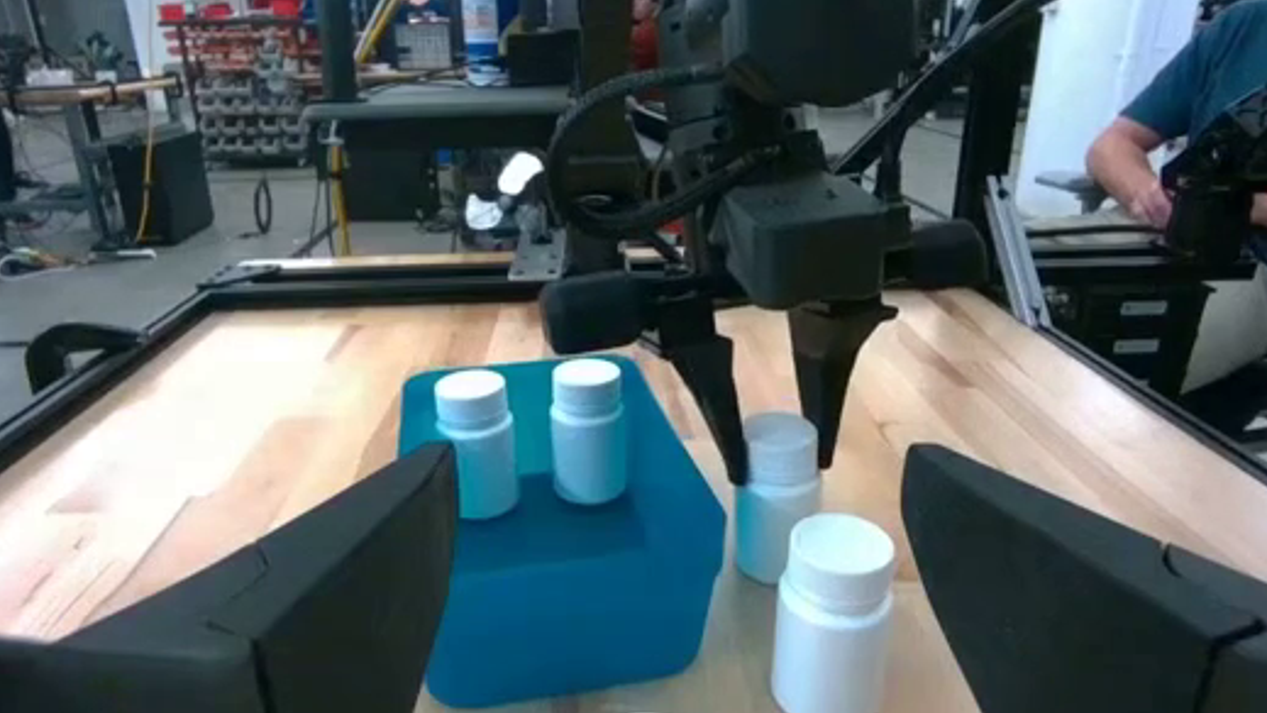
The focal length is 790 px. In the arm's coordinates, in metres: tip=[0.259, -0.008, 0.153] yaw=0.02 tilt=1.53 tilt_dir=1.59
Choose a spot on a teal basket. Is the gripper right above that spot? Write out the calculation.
Teal basket: pixel (574, 614)
Going straight down, the gripper lands: below the image
Offset right in the image ~ -0.025 m
Offset up in the image ~ 0.137 m
Image right, in the arm's axes = (cos(yaw), sin(yaw)) = (cos(0.02), sin(0.02)) = (1.000, 0.020)
Image up, in the arm's axes = (-sin(yaw), cos(yaw)) = (-0.020, 1.000)
Move = offset right * image right + offset up * image up = -0.025 * (1.000, 0.020) + 0.137 * (-0.020, 1.000) = (-0.028, 0.137) m
Target = tip + move = (0.259, -0.008) + (-0.028, 0.137) = (0.231, 0.129) m
Length of the move = sqrt((-0.028)**2 + 0.137**2) = 0.140 m
Lined up (within 0.02 m)? 0.140 >= 0.02, so no
